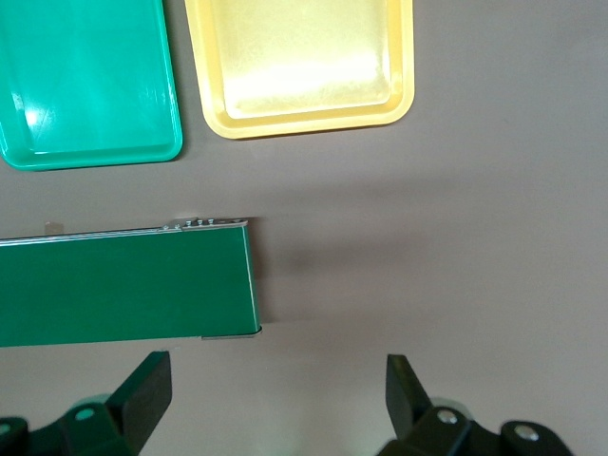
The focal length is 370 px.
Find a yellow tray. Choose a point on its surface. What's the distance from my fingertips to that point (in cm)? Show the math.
Where the fingertips would meet: pixel (282, 363), depth ≈ 16.4 cm
Yellow tray: pixel (286, 66), depth ≈ 47.1 cm
Ahead = object depth − fingertip depth = 47.1 − 16.4 = 30.7 cm
Right of the fingertips ≈ -1.5 cm
Down from the fingertips ≈ -26.9 cm
Total distance = √(ahead² + right² + down²) = √(30.7² + (-1.5)² + (-26.9)²) = 40.8 cm
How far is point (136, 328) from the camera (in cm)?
50.2
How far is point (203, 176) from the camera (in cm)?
51.4
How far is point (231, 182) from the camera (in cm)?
51.5
